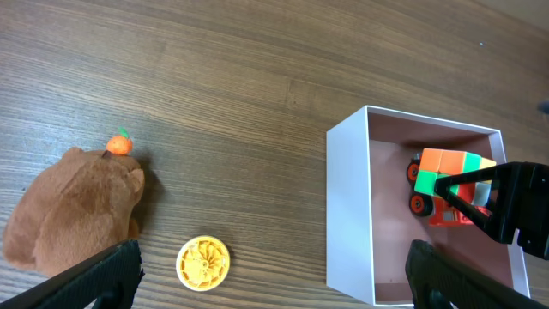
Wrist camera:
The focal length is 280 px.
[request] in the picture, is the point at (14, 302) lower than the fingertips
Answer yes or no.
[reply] Yes.
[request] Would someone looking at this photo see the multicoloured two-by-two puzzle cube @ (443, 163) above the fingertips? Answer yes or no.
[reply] Yes.
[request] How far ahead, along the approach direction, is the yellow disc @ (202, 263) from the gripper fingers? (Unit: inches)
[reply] 5 inches or so.
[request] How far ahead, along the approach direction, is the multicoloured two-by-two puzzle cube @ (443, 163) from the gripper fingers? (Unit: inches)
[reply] 8 inches or so.
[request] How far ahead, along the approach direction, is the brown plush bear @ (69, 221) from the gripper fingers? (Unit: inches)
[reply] 3 inches or so.
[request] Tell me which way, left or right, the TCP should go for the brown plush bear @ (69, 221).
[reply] Left, that's it.
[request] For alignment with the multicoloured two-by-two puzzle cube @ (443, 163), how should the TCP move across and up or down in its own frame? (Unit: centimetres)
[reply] Go 19 centimetres right and 7 centimetres down.
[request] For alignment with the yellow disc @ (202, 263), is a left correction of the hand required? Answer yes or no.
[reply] yes
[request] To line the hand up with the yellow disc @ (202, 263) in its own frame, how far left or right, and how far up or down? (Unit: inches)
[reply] Move 3 inches left and 6 inches down.
